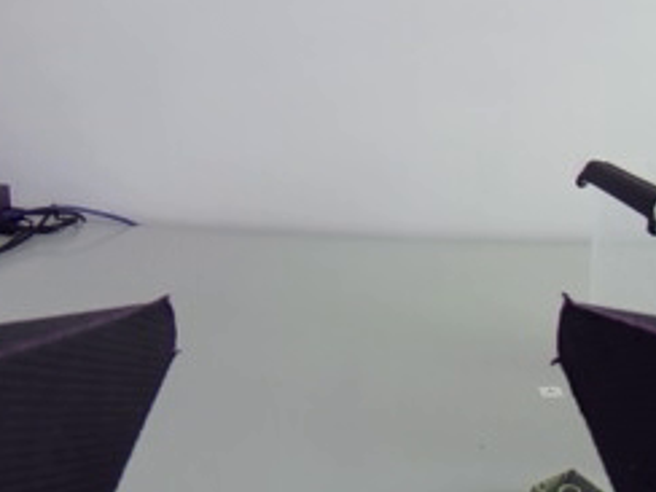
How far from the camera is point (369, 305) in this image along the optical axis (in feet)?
1.989

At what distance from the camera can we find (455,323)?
0.567 metres

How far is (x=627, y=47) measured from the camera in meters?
0.711

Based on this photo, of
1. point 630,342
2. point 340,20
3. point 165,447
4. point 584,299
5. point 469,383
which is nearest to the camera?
point 630,342

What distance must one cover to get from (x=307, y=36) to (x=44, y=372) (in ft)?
2.393

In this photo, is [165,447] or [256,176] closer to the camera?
[165,447]

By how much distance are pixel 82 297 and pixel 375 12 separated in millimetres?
488

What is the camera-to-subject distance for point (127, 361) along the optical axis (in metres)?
0.087

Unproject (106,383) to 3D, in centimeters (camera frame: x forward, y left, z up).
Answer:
(8.2, 3.1, -2.0)

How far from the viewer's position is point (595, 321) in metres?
0.089

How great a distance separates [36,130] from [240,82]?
1.053ft

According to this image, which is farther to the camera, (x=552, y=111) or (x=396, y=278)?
(x=552, y=111)

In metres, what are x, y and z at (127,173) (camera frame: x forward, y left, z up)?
(0.816, 0.280, 0.095)

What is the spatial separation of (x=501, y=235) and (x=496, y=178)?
0.261 ft

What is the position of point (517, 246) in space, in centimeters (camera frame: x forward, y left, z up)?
(78.3, -25.0, -0.4)

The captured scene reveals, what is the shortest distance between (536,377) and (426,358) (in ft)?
0.306

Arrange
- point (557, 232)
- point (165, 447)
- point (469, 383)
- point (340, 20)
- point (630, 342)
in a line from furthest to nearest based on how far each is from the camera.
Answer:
point (557, 232)
point (340, 20)
point (469, 383)
point (165, 447)
point (630, 342)

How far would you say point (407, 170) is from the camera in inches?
30.94

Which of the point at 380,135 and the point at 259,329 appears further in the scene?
the point at 380,135

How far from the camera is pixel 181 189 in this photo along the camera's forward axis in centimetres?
81.7

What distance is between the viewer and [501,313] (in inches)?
23.16

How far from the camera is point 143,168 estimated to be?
0.811 meters

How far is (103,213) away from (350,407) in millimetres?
545
